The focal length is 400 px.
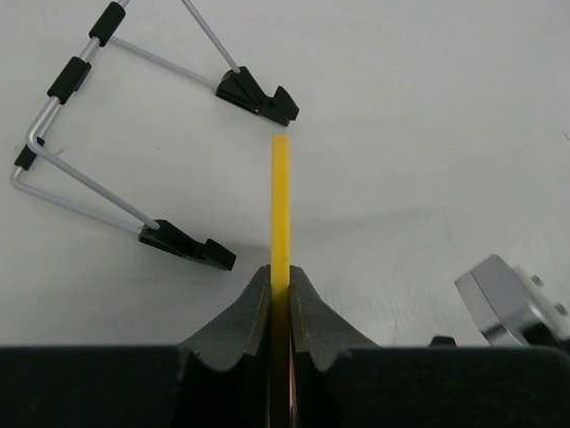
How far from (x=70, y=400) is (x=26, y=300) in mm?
299

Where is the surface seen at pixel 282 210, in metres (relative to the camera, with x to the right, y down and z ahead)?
(-0.001, -0.001, 0.130)

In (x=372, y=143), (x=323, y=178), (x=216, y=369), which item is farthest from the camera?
(x=372, y=143)

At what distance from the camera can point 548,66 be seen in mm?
518

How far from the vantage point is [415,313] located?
0.356 meters

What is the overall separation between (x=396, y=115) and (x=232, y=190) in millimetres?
194

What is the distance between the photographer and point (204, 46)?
379 mm

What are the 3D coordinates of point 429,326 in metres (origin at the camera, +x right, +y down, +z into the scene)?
(0.130, 0.101, 0.356)

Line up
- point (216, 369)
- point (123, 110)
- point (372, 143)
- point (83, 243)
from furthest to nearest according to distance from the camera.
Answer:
point (372, 143) > point (123, 110) > point (83, 243) > point (216, 369)

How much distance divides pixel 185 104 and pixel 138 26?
8.6 centimetres

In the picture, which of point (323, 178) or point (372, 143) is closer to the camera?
point (323, 178)

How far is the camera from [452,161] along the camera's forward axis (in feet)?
1.382

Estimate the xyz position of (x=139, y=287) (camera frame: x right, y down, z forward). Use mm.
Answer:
(-109, 55, 299)

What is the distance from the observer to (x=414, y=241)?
37.9 cm

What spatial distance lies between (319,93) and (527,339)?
0.999 ft

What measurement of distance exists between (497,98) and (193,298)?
0.409 metres

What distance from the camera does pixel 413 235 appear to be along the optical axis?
1.248ft

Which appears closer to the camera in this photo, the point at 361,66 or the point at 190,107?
the point at 190,107

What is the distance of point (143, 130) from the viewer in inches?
13.29

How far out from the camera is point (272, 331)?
111 mm

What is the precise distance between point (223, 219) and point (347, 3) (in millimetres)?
288

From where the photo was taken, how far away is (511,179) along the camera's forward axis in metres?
0.438

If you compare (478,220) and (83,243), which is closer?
(83,243)
